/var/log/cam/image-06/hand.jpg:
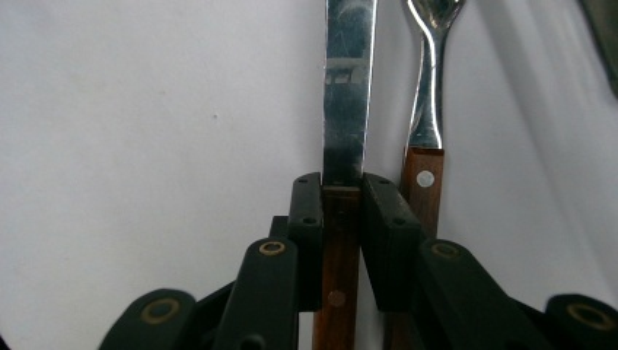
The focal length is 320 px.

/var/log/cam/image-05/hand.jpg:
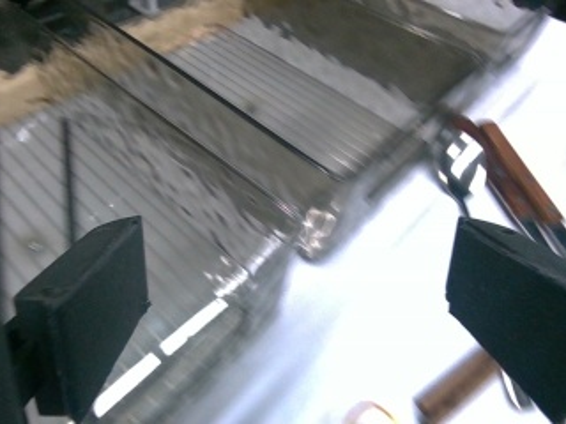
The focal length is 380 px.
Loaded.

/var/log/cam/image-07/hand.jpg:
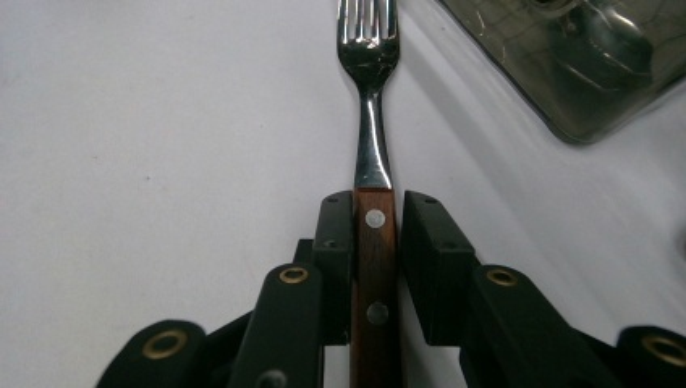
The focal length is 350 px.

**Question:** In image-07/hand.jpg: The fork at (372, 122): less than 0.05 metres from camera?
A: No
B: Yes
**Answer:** A: No

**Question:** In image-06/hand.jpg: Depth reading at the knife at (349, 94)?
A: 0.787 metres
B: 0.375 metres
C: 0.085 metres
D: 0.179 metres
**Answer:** C: 0.085 metres

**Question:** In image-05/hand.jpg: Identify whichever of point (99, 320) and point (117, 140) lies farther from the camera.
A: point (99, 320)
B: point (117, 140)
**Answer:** B: point (117, 140)

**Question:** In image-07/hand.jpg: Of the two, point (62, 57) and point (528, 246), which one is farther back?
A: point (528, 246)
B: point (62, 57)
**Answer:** B: point (62, 57)

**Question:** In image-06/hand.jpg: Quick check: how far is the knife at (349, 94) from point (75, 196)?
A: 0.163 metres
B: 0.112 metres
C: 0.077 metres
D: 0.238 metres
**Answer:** B: 0.112 metres

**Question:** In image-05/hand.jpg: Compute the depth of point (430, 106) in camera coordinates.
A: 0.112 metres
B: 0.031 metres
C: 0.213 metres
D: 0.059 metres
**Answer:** C: 0.213 metres

